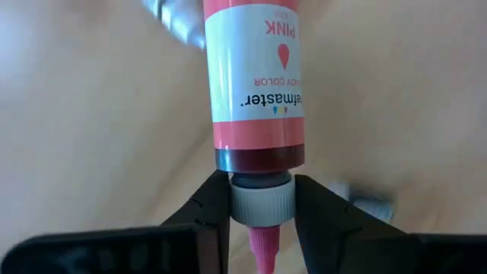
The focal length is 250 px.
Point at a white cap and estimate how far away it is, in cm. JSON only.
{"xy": [262, 205], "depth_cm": 8.0}
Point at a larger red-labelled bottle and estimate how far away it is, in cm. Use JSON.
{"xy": [251, 26], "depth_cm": 7.2}
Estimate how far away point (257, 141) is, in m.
0.077
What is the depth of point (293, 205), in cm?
9.0
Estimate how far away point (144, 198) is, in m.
0.159
